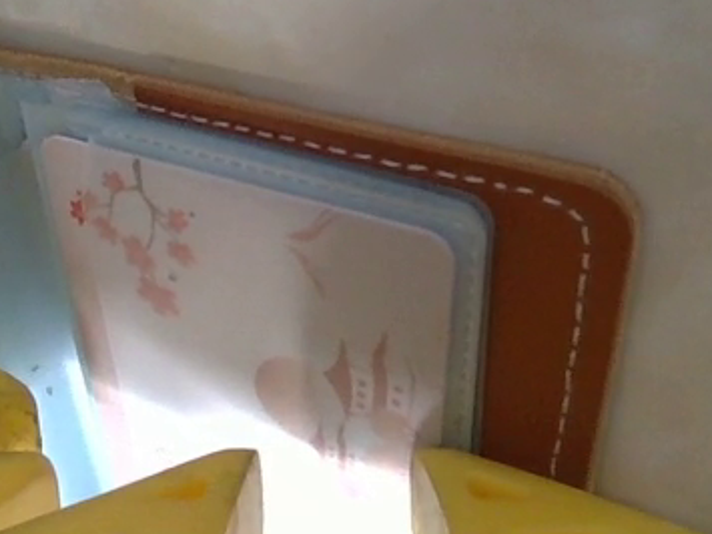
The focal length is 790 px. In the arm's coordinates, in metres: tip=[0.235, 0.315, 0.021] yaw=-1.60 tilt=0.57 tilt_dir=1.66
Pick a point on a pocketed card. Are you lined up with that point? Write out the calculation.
Pocketed card: pixel (275, 308)
Going straight down, the gripper lands at: (363, 455)
Offset right in the image ~ -0.012 m
Offset up in the image ~ 0.018 m
Image right, in the arm's axes = (cos(yaw), sin(yaw)) = (cos(-1.60), sin(-1.60)) = (-0.029, -1.000)
Image up, in the arm's axes = (-sin(yaw), cos(yaw)) = (1.000, -0.029)
Move = offset right * image right + offset up * image up = -0.012 * (-0.029, -1.000) + 0.018 * (1.000, -0.029) = (0.018, 0.011) m
New position = tip + move = (0.235, 0.315) + (0.018, 0.011) = (0.253, 0.326) m
Distance to move = sqrt(0.018**2 + 0.011**2) = 0.021 m
Lined up (within 0.02 m)? 0.021 >= 0.02, so no
